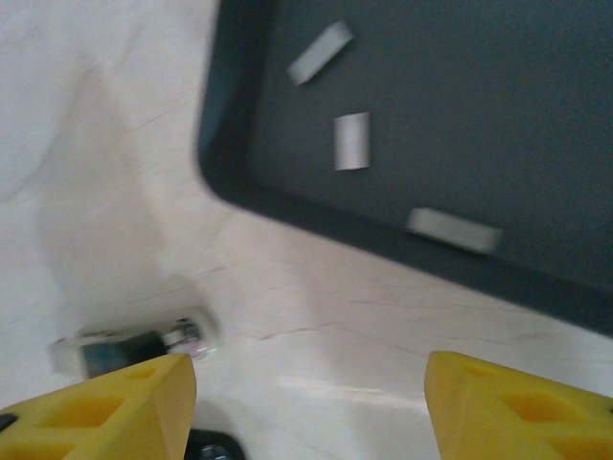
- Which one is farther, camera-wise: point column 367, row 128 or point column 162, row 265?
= point column 162, row 265
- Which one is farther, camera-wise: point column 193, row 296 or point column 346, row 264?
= point column 193, row 296
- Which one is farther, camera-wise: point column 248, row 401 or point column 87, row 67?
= point column 87, row 67
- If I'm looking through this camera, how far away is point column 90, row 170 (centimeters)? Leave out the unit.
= 29.6
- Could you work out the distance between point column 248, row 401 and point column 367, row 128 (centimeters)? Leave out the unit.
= 18.7
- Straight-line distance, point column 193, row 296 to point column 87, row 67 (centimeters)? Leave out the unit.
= 19.4
